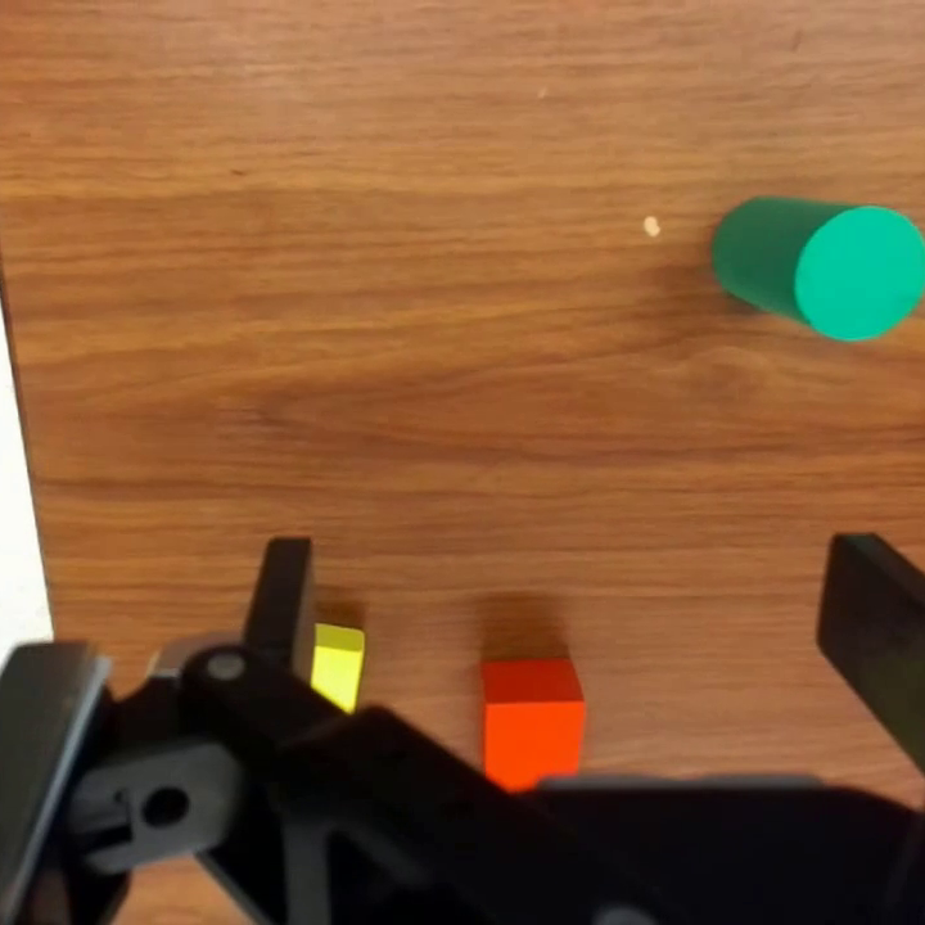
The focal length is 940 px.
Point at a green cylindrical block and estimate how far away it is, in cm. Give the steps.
Pixel: (821, 261)
Edge pixels: (813, 328), (826, 204)
Size in pixels = sqrt((826 - 813)**2 + (328 - 204)**2) = 125 px
Physical size ~ 2.9 cm
Depth = focal length * physical size / size in pixels = 940 * 2.9 / 125 = 21.8 cm
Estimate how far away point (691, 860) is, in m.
0.086
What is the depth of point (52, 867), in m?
0.086
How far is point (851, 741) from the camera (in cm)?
31.9
